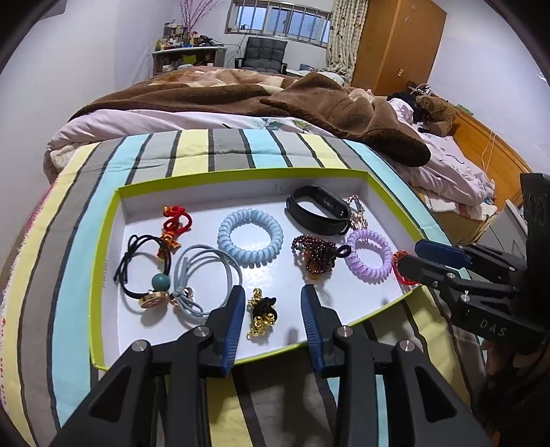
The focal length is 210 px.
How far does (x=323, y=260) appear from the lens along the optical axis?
15.8cm

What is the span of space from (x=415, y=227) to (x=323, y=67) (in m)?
2.640

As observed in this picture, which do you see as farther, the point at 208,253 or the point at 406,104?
the point at 406,104

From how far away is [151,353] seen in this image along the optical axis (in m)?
0.063

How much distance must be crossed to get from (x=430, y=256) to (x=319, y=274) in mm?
114

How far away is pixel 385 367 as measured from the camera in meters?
0.062

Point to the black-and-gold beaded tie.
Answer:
(262,314)

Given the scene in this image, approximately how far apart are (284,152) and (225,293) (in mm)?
222

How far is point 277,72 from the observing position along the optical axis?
1.681 m

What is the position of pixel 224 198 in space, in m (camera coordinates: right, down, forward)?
(-0.045, -0.037, 0.198)

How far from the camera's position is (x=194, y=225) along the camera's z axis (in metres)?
0.176

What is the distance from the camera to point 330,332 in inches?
3.01

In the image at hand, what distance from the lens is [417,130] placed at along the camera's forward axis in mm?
1057

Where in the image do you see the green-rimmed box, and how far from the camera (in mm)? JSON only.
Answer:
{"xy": [106, 237], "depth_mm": 124}

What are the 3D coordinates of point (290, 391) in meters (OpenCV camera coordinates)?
(0.012, 0.097, 0.107)

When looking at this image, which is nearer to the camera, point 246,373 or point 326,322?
point 326,322

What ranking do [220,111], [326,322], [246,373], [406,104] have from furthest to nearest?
[406,104], [220,111], [246,373], [326,322]

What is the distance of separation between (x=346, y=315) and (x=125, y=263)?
0.176m

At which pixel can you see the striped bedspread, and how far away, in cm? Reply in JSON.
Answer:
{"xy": [227, 148], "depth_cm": 26.8}

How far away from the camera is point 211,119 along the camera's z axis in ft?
1.395
